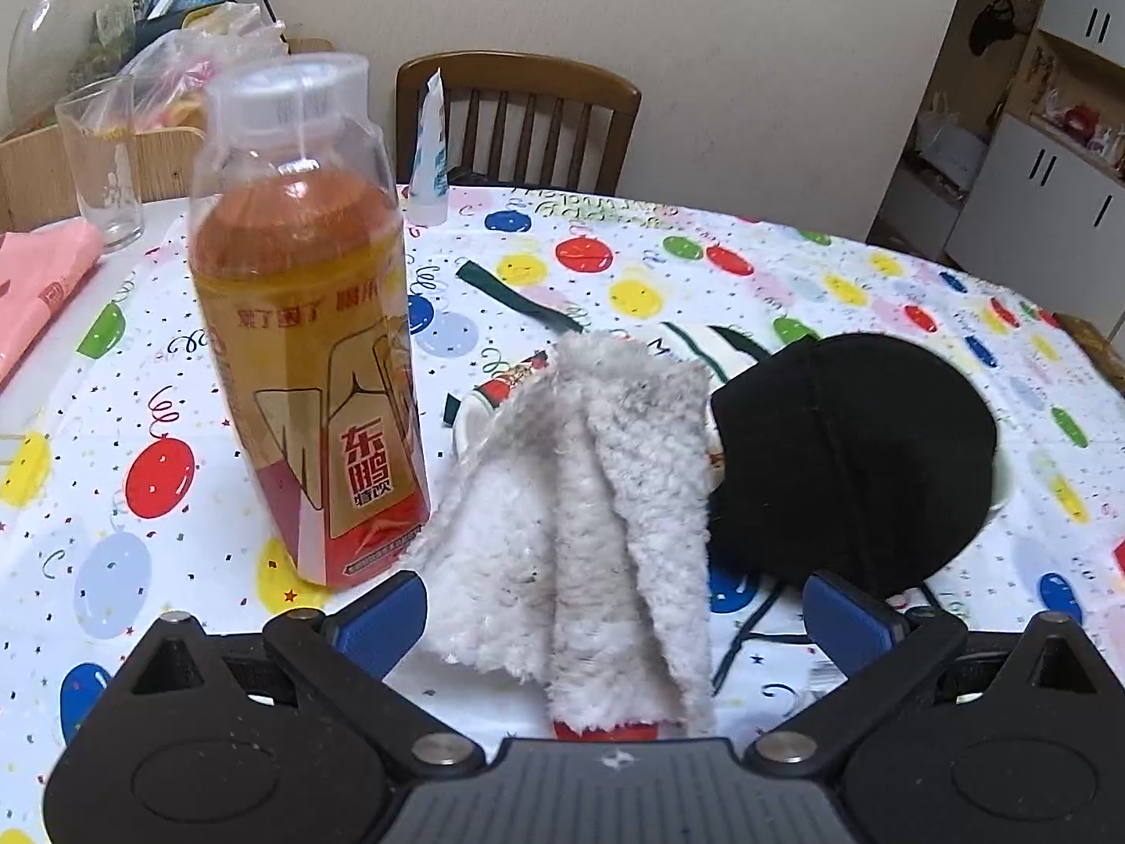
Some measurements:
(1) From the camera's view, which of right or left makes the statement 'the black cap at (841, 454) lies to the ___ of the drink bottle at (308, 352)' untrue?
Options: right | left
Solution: left
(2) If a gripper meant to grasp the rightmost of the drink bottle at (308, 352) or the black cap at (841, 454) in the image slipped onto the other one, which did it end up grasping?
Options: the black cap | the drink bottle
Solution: the drink bottle
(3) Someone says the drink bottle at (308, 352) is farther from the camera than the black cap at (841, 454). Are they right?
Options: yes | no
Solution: no
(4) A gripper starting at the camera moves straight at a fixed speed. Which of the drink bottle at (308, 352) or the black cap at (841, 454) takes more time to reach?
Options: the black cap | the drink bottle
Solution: the black cap
